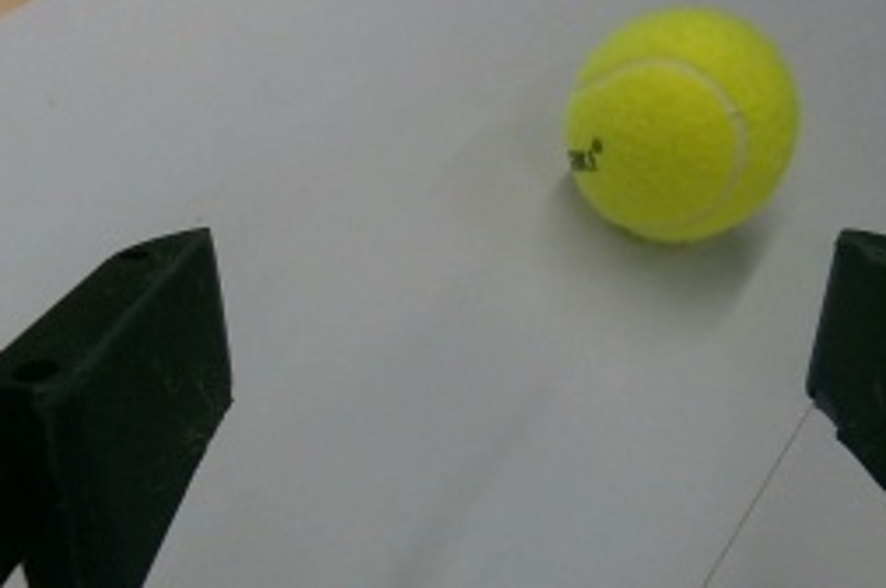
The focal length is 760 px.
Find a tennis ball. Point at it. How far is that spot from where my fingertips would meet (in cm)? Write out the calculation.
Where the fingertips would meet: pixel (506, 307), depth: about 10.8 cm
Tennis ball: pixel (681, 110), depth: about 19.6 cm
Forward = object depth - fingertip depth = 19.6 - 10.8 = 8.8 cm
Right of the fingertips: about 4.9 cm
Down from the fingertips: about -5.5 cm
Straight-line distance = sqrt(forward^2 + right^2 + down^2) = sqrt(8.8^2 + 4.9^2 + (-5.5)^2) = 11.5 cm
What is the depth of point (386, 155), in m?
0.255
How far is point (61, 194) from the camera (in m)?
0.234
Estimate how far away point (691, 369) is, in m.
0.221
